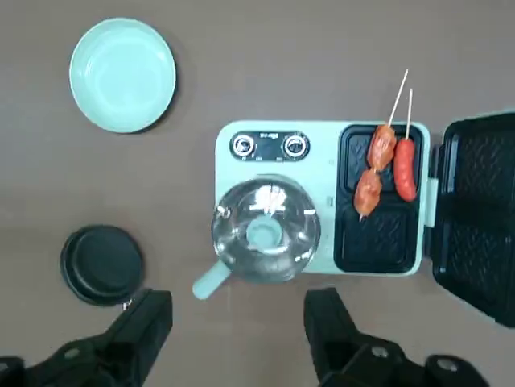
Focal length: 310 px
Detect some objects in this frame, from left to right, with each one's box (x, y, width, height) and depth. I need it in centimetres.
small black bowl: [60, 225, 84, 81], 61.9 cm
mint green plate: [69, 18, 107, 115], 57.0 cm
pot with glass lid: [193, 175, 127, 124], 41.7 cm
brown meat skewer: [354, 69, 55, 153], 49.2 cm
red sausage on stick: [393, 89, 23, 113], 48.8 cm

